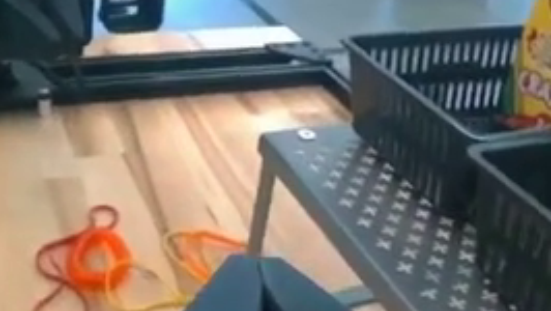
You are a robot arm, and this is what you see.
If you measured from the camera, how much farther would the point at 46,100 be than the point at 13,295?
Around 0.208 m
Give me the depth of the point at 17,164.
Around 0.554 m
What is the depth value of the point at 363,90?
Around 0.349 m
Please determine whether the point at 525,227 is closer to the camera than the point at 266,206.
Yes
